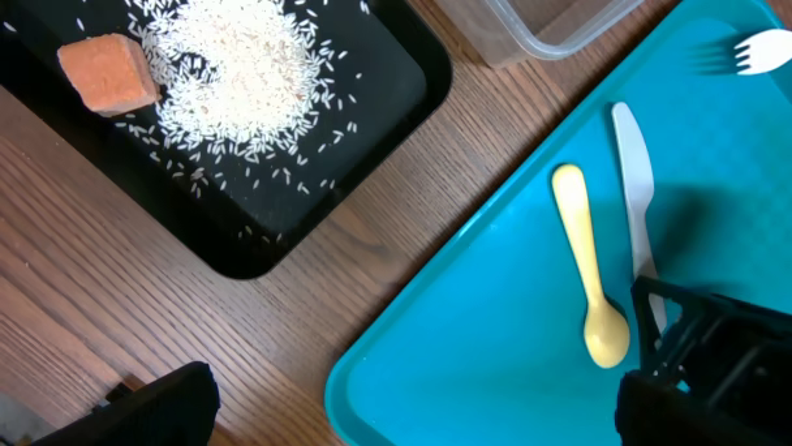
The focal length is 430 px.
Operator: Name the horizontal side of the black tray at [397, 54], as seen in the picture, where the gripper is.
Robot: Right.
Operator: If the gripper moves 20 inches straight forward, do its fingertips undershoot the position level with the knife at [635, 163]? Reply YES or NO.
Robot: NO.
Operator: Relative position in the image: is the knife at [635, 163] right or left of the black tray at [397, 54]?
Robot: Right.
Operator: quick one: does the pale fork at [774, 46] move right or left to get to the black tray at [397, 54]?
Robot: Left.
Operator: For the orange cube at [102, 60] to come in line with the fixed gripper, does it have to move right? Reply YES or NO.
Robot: YES.
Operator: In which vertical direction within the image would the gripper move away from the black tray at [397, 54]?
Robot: Down.
